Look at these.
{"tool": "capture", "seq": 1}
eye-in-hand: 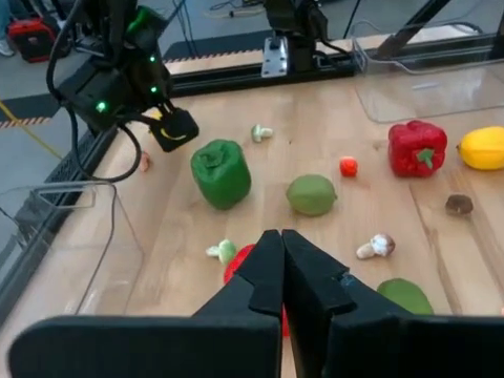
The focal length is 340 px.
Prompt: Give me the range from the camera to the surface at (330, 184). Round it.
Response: roughly 0.42m

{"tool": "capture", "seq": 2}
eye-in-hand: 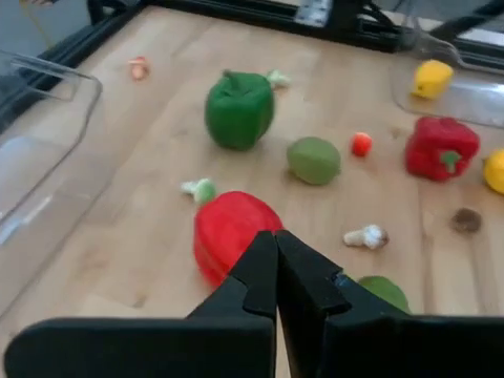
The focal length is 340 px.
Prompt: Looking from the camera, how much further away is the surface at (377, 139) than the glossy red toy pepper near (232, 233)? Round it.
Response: roughly 0.19m

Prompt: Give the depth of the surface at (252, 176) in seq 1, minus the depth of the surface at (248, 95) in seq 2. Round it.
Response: 0.14m

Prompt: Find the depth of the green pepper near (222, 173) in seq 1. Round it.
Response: roughly 0.42m

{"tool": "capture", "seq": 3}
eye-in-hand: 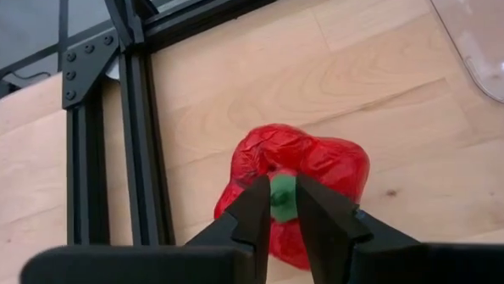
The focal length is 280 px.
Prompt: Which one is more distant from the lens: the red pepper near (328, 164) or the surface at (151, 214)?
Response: the surface at (151, 214)

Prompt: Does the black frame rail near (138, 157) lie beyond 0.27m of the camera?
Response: nope

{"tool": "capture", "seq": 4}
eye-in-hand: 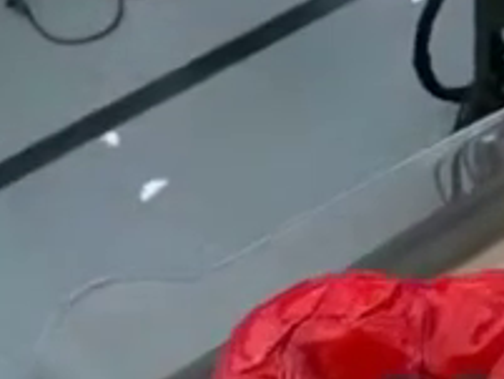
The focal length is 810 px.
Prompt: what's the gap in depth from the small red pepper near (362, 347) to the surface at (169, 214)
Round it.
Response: roughly 1.45m

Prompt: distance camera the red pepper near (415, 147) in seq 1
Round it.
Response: roughly 0.42m

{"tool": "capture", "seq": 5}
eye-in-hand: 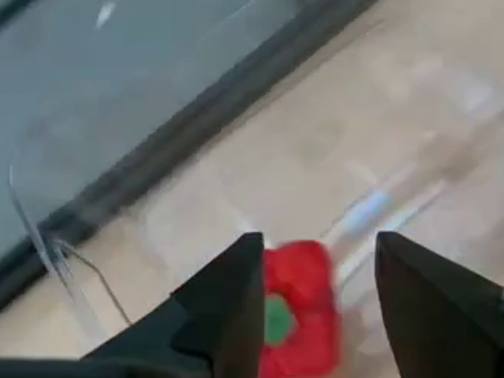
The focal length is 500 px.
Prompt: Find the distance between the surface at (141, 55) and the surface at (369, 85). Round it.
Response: roughly 1.20m

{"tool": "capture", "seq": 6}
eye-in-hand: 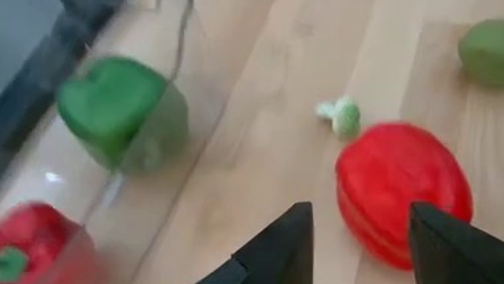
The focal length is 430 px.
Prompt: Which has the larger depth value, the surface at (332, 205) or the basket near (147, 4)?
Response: the basket near (147, 4)

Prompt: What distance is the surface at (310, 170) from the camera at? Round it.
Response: roughly 0.32m

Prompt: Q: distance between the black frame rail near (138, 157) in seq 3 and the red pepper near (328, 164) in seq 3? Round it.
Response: roughly 0.15m

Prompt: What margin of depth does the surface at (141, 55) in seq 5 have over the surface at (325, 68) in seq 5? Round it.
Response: roughly 1.09m

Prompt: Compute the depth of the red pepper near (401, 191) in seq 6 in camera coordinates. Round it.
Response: roughly 0.22m

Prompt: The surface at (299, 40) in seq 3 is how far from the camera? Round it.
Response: roughly 0.22m

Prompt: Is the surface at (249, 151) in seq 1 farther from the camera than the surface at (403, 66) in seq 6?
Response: yep

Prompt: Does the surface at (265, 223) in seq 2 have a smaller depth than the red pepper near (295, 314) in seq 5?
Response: nope

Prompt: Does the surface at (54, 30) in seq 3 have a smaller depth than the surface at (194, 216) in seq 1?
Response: nope

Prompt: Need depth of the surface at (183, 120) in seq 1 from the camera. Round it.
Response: roughly 0.49m

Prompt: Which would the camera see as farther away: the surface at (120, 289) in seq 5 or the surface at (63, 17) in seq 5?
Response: the surface at (63, 17) in seq 5

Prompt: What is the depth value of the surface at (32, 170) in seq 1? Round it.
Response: roughly 2.25m

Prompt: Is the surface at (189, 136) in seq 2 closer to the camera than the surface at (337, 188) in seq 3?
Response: nope

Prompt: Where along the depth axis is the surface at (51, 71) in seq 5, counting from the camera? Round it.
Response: roughly 1.46m

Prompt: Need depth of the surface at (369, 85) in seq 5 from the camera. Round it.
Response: roughly 0.32m

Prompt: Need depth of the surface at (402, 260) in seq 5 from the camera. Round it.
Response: roughly 0.09m

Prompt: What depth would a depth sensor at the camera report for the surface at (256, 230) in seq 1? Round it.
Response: roughly 0.43m

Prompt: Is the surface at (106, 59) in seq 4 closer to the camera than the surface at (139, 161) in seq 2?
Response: nope

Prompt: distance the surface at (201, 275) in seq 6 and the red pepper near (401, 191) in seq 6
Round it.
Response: roughly 0.15m

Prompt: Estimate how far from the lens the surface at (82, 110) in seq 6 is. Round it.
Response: roughly 0.30m

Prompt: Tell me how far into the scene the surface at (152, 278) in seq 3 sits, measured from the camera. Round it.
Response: roughly 0.04m

